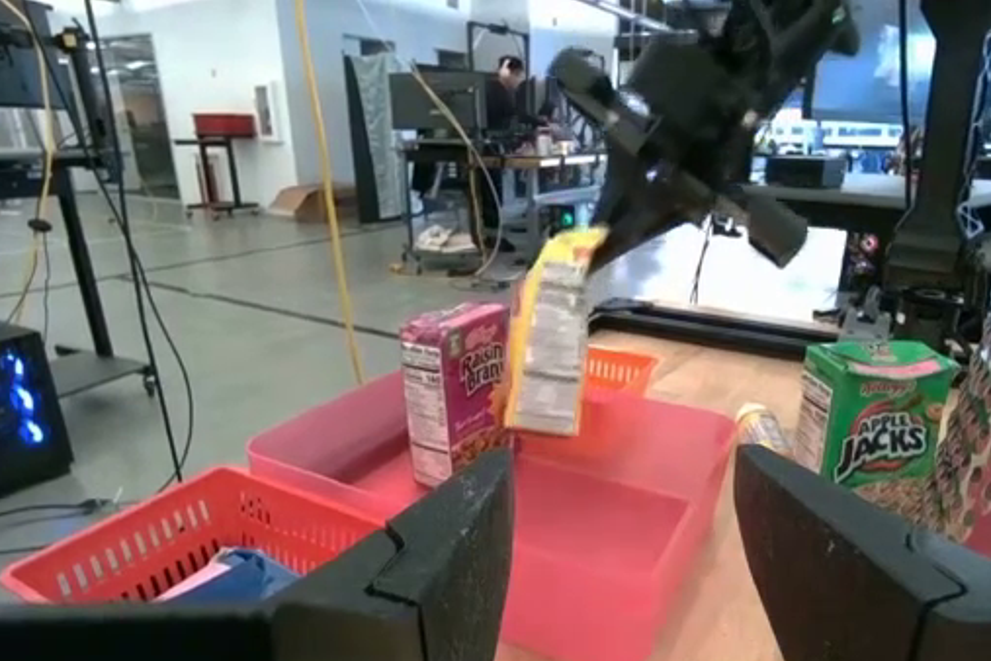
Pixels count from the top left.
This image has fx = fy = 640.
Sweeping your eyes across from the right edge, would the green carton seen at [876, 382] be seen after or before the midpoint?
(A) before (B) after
A
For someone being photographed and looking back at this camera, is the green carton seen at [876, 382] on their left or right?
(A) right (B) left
B
